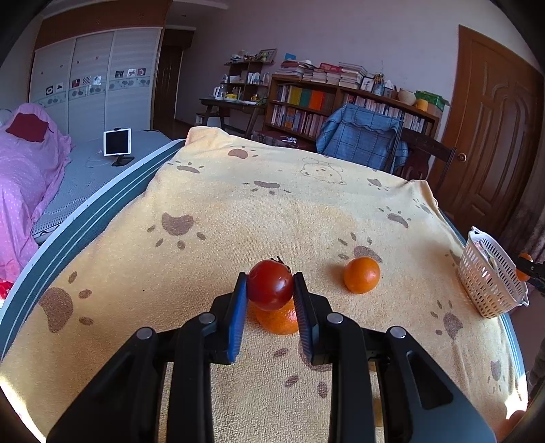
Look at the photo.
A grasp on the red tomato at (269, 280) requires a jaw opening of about 1.0 inches.
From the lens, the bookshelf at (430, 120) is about 37.9 inches away.
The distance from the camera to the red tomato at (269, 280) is 4.3 inches.
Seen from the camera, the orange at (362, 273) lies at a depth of 7.2 inches.
